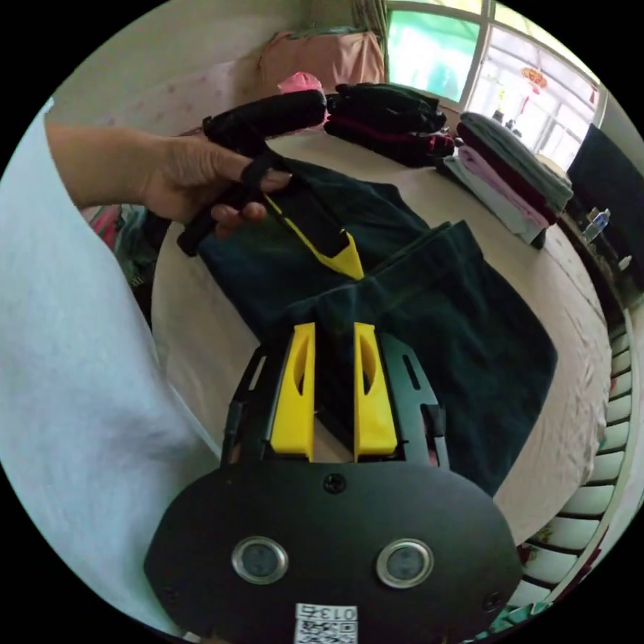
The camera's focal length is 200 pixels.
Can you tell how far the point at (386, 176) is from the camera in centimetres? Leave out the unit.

43.8

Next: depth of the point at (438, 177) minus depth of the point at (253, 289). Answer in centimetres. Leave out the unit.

20.9

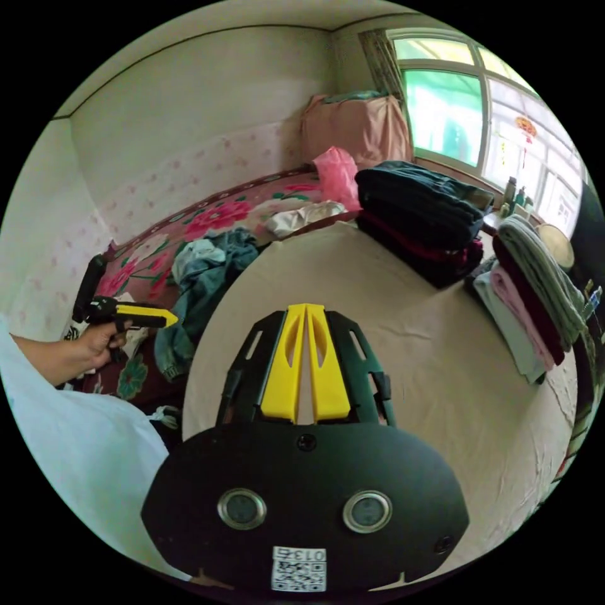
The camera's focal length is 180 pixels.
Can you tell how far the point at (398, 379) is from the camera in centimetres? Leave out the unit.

30.5

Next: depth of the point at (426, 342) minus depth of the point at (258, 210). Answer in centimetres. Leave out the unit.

-82.3

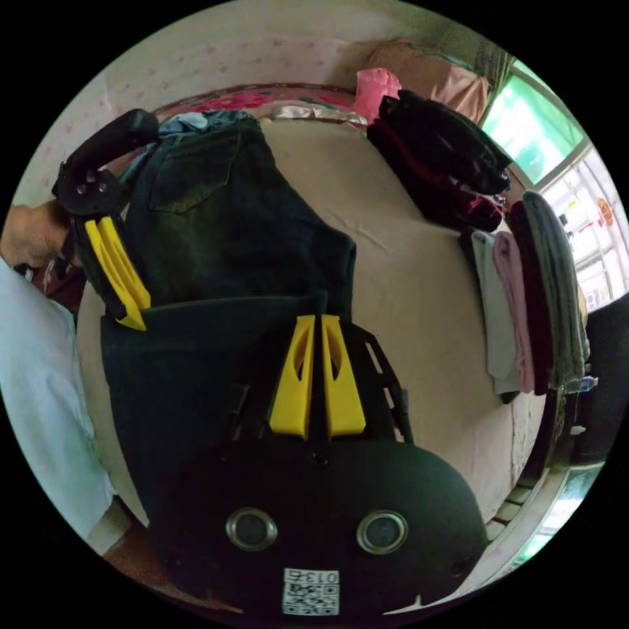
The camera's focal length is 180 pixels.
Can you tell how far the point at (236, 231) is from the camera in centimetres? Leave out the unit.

22.3

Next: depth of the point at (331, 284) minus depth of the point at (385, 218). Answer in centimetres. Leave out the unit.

-8.0

